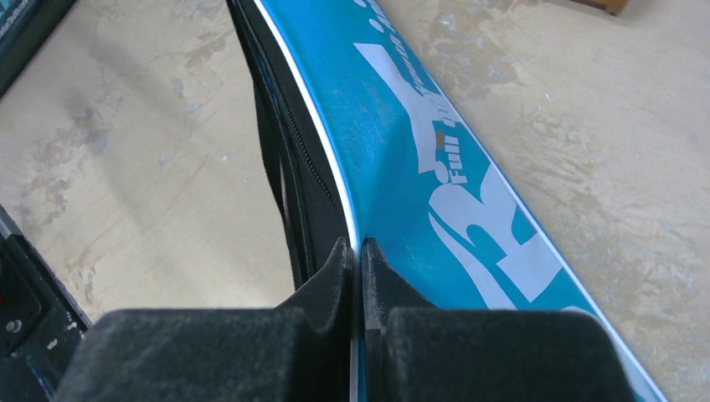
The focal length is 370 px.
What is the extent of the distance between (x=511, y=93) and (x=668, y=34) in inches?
4.97

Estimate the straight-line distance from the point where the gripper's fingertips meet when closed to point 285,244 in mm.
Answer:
204

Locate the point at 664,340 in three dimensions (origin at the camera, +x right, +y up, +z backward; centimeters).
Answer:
(20.5, -9.0, -24.3)

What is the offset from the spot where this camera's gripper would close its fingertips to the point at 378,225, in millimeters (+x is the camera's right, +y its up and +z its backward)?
(9, 7, -1)

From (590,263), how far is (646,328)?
54mm

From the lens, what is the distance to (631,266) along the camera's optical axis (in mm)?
258

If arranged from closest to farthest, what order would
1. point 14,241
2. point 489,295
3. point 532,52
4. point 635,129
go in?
1. point 489,295
2. point 635,129
3. point 532,52
4. point 14,241

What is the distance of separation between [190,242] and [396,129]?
281mm

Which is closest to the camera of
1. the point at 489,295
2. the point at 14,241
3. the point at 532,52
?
the point at 489,295

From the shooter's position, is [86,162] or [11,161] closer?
[86,162]

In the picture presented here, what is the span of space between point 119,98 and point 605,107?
21.06 inches

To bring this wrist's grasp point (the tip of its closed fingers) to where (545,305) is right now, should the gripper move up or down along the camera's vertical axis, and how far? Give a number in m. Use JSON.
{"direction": "down", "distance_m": 0.048}

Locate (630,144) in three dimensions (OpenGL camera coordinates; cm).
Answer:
(20.8, 4.8, -27.8)

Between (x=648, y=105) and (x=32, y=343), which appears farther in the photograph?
(x=32, y=343)

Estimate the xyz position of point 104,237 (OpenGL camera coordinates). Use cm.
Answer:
(-29.2, -3.4, -40.8)

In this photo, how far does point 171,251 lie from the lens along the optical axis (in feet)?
1.23

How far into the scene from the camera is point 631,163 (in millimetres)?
274

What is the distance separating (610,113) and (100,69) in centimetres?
59.3

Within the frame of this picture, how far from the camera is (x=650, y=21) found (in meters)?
0.30

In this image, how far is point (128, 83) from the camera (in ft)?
1.51

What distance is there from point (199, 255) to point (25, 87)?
421 mm

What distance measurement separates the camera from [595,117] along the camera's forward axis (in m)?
0.29

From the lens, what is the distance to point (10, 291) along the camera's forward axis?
412 millimetres

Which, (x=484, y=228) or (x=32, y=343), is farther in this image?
(x=32, y=343)

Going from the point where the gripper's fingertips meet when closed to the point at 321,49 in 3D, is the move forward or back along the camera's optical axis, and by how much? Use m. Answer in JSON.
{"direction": "forward", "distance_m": 0.027}

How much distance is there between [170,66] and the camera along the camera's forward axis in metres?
0.44

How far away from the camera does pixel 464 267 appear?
0.19 metres
